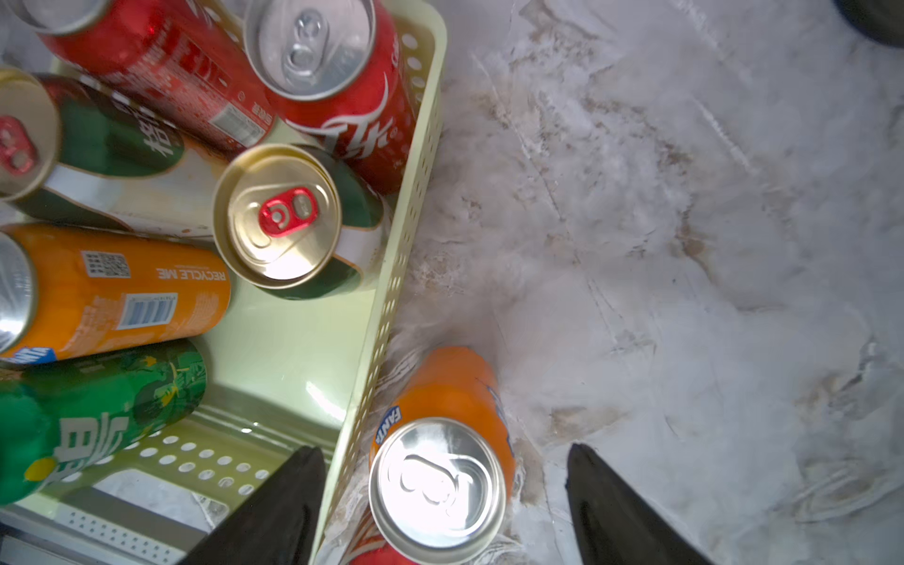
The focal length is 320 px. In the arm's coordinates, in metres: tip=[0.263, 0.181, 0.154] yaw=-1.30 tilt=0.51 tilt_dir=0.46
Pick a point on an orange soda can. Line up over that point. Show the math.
Orange soda can: pixel (439, 470)
Spot straight below the gripper: (455, 421)
Offset right in the image ≈ -0.006 m
Offset up in the image ≈ -0.017 m
Image right, in the arm's axes = (cos(yaw), sin(yaw)) = (cos(-1.30), sin(-1.30)) = (0.267, -0.964)
Image up, in the arm's axes = (-sin(yaw), cos(yaw)) = (0.964, 0.267)
Move = offset right * image right + offset up * image up = -0.006 * (0.267, -0.964) + (-0.017) * (0.964, 0.267) = (-0.018, 0.001) m
New position = tip + move = (0.263, 0.181) + (-0.018, 0.001) = (0.245, 0.182) m
Distance to move = sqrt((-0.018)^2 + 0.001^2) = 0.018 m
Lined up to begin with (within 0.02 m)? 0.018 < 0.02, so yes
